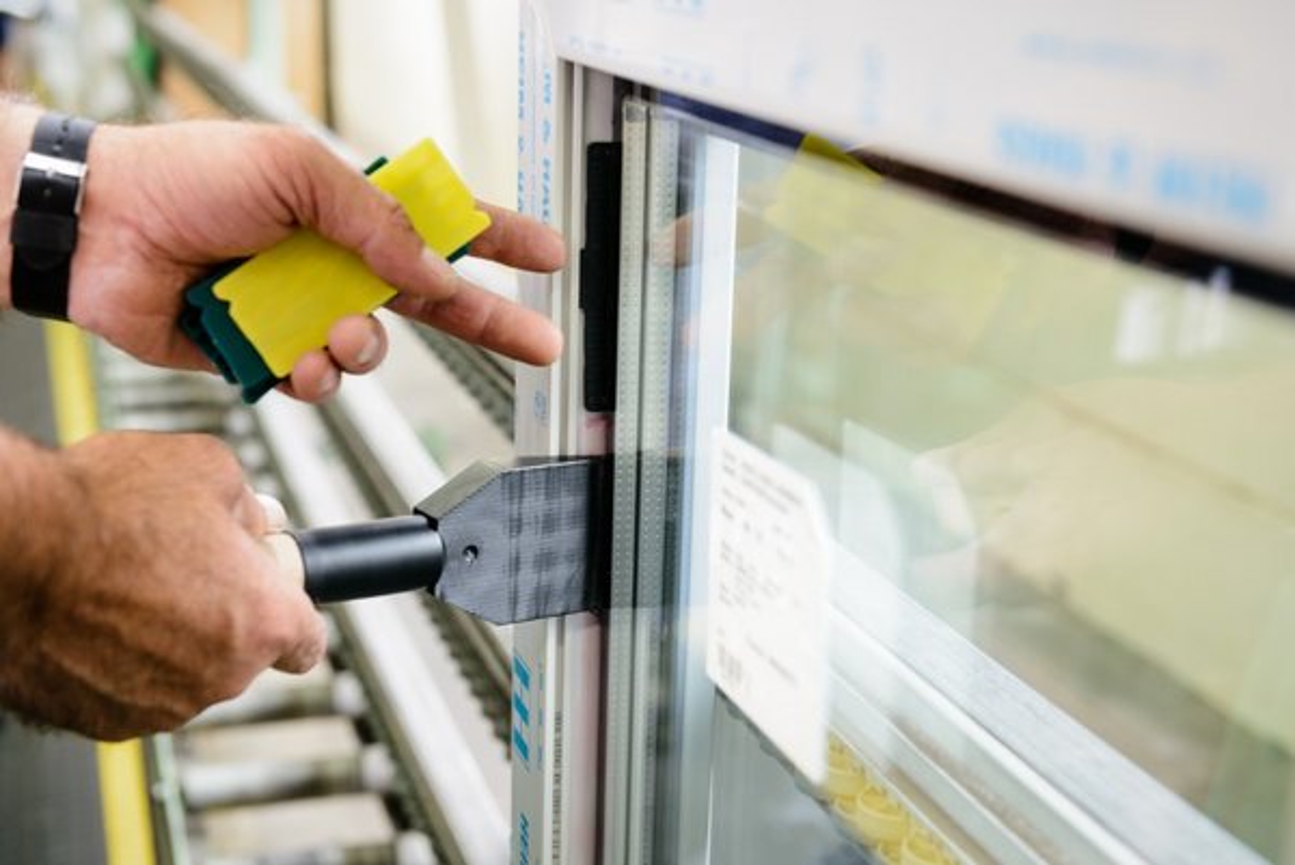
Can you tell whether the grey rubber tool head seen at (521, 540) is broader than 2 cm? Yes.
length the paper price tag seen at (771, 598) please About 11.5 cm.
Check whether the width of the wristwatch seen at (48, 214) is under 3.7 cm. Yes.
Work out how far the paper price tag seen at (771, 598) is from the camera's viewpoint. About 73.8 cm.
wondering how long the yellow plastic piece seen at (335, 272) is About 9.1 cm.
